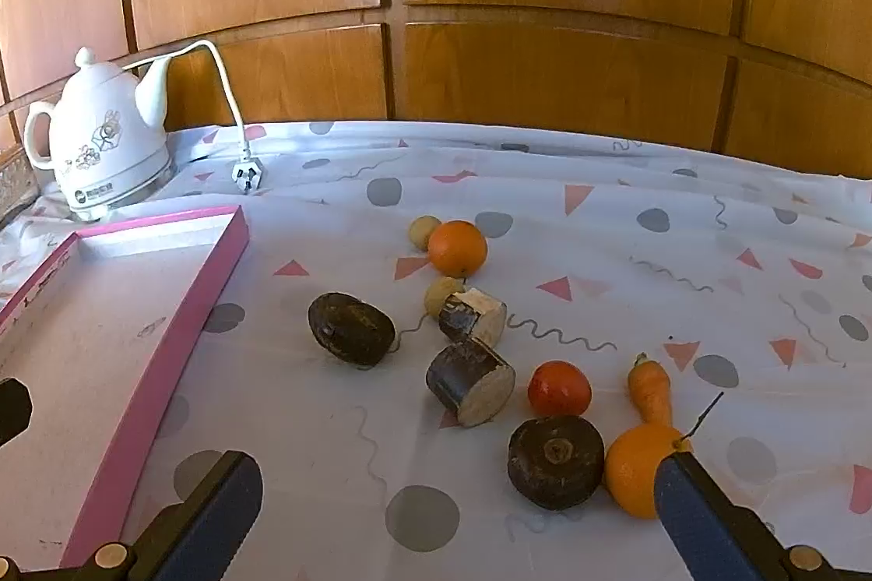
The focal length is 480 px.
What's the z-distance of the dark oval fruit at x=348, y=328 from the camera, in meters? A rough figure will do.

Roughly 0.24 m

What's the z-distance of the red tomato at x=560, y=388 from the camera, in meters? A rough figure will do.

Roughly 0.22 m

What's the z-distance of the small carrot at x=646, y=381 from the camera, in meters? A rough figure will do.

Roughly 0.23 m

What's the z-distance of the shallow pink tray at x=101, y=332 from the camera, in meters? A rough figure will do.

Roughly 0.27 m

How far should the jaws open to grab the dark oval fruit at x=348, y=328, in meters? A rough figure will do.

Roughly 0.05 m

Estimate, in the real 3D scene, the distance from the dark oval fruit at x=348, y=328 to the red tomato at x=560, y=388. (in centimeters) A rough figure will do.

Roughly 11 cm

